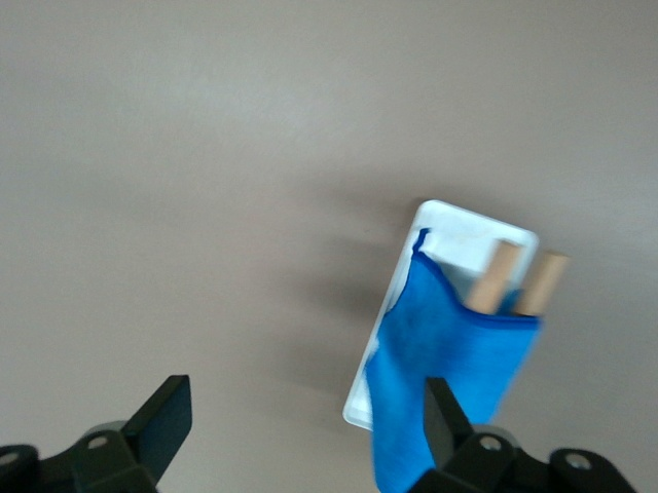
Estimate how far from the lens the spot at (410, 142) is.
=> The spot at (410, 142) is at a depth of 35.4 cm.
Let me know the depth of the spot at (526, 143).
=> The photo places the spot at (526, 143) at a depth of 34.6 cm.
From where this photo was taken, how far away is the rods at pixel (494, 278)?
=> The rods at pixel (494, 278) have a depth from the camera of 23.7 cm.
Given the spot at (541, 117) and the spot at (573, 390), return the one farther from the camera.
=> Of the spot at (541, 117) and the spot at (573, 390), the camera is farther from the spot at (573, 390).
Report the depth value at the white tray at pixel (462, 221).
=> The white tray at pixel (462, 221) is at a depth of 36.2 cm.
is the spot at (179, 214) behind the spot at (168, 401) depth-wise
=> yes
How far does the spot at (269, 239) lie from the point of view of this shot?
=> The estimated depth of the spot at (269, 239) from the camera is 38.5 cm.
